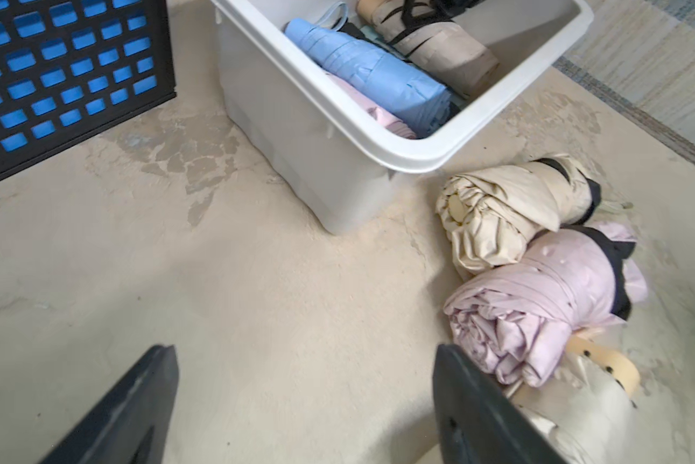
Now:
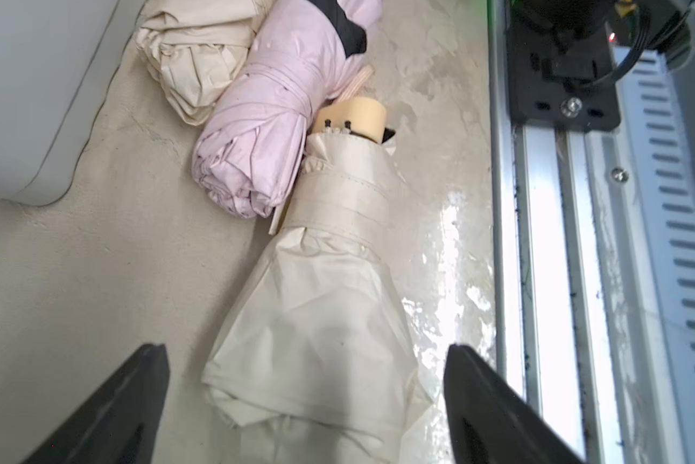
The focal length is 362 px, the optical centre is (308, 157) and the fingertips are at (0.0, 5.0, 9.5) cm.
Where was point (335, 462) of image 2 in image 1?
out of view
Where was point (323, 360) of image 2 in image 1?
out of view
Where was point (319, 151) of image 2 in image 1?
[578, 371]
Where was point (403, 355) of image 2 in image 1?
out of view
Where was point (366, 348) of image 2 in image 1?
out of view
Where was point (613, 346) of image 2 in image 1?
out of view
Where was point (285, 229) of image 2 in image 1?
[533, 411]
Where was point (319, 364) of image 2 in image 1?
out of view
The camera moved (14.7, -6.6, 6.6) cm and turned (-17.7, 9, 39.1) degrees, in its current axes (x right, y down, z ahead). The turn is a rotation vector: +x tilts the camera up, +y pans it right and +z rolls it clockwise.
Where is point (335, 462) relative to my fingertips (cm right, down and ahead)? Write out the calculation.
Same point in image 1: out of view, so can't triangulate
Estimated depth ≈ 13.9 cm
Right of the camera ≈ 1.0 cm
Down from the camera ≈ 11.0 cm
Offset = (right, down, depth) - fingertips = (1.0, 11.0, 13.9) - (0.0, 5.0, 9.5) = (1.0, 6.0, 4.4) cm
If I closed now, would that point be between the fingertips? no
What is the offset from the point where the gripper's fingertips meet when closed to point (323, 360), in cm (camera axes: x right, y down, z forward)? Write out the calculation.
Same point in image 1: out of view, so can't triangulate
Estimated depth ≈ 14.9 cm
Right of the camera ≈ 0.6 cm
Down from the camera ≈ 7.8 cm
Offset = (right, down, depth) - fingertips = (0.6, 7.8, 14.9) - (0.0, 5.0, 9.5) = (0.6, 2.8, 5.4) cm
If I closed now, would that point be between the fingertips? no
